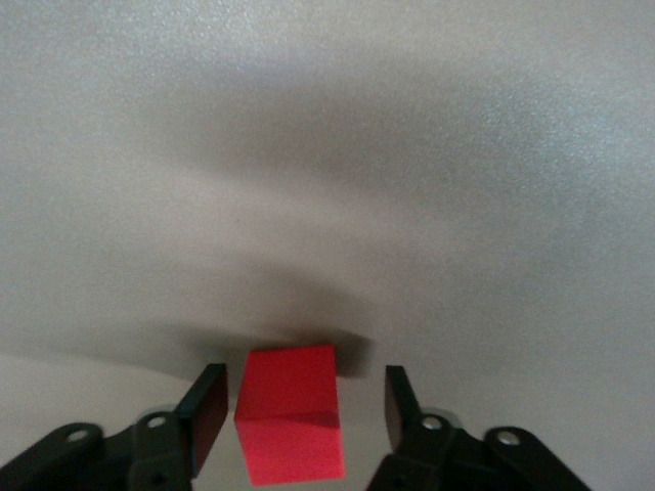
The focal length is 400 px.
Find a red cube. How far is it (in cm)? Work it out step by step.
Position in the image: (290, 418)
Opposite edges: (234, 420), (338, 411)
Span in the image = √((338 - 234)² + (420 - 411)²) = 104 px
Actual span ≈ 3.3 cm
Distance from the camera = focal length · actual span / span in the image = 400 · 3.3 / 104 = 12.7 cm
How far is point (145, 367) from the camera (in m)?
0.162
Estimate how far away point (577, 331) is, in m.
0.157
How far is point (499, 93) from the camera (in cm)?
12.1
